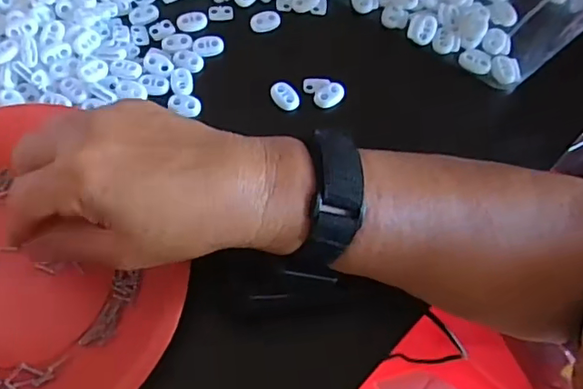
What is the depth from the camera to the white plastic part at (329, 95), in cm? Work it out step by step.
Edges: (313, 95), (344, 95)
Actual size across the view ≈ 2.2 cm
Size in pixels = 344 - 313 = 31 px
Focal length ≈ 540 px
Distance = focal length × actual size / size in pixels = 540 × 2.2 / 31 = 38.3 cm
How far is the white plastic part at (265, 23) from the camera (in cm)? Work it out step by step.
Edges: (249, 22), (280, 22)
Actual size across the view ≈ 2.3 cm
Size in pixels = 280 - 249 = 31 px
Distance = focal length × actual size / size in pixels = 540 × 2.3 / 31 = 40.1 cm
